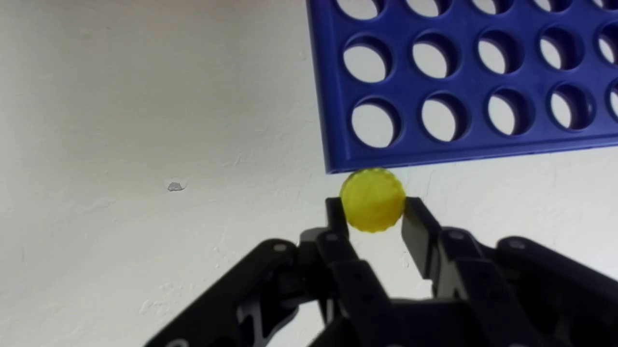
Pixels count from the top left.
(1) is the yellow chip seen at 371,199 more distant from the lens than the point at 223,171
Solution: no
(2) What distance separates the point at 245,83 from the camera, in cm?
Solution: Approximately 36.9 cm.
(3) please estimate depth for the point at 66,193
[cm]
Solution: Its depth is about 31.6 cm.
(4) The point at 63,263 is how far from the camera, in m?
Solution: Its depth is about 0.309 m.
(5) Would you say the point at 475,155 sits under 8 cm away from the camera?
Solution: no
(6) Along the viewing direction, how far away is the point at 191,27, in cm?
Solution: It's about 36.2 cm away.
